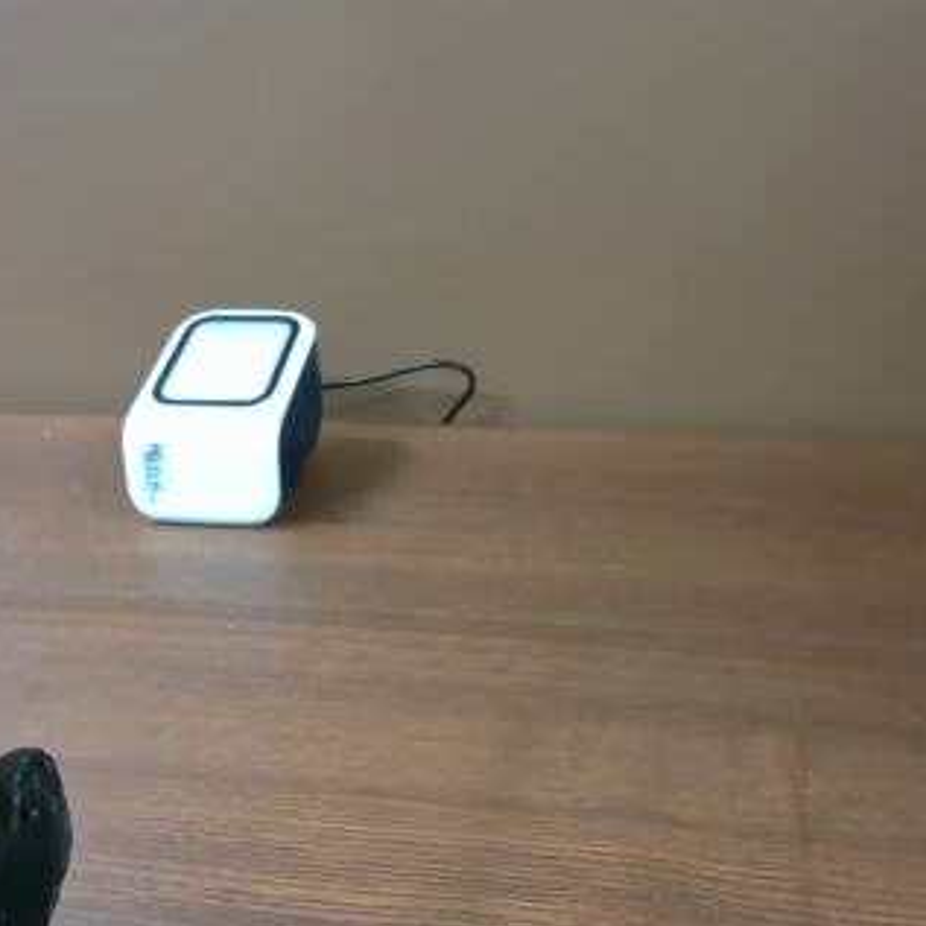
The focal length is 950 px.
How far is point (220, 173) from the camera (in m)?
0.605
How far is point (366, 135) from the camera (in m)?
0.585
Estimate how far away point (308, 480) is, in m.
0.570
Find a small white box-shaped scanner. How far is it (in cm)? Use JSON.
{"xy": [223, 422], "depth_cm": 50.8}
